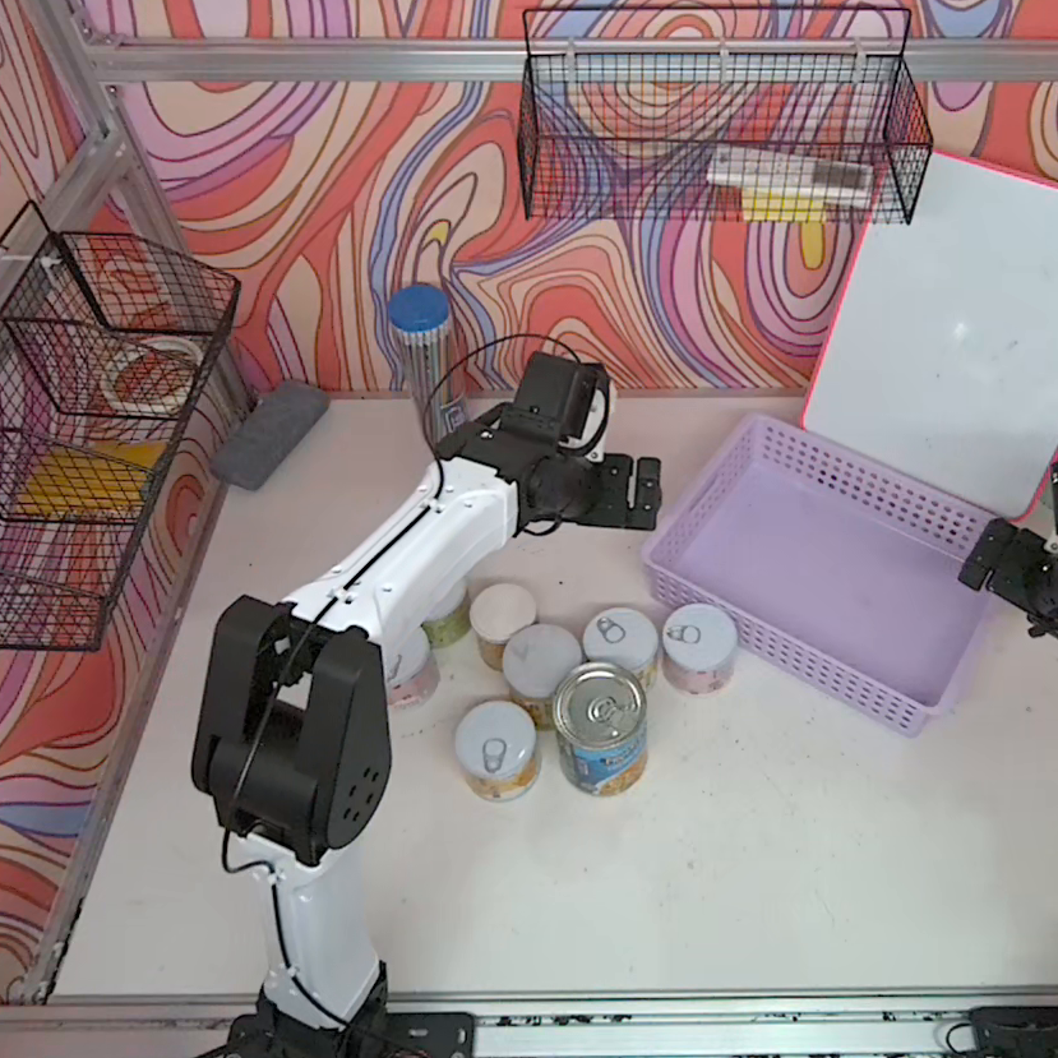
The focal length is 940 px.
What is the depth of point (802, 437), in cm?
109.5
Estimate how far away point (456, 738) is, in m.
0.871
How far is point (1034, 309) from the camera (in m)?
0.910
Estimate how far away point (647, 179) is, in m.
1.038
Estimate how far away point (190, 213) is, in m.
1.040
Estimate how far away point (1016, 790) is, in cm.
91.0
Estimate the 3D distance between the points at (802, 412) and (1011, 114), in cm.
38.5
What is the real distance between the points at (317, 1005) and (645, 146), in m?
0.849
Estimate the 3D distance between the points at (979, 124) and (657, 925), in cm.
85.7
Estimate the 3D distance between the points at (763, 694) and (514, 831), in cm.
28.1
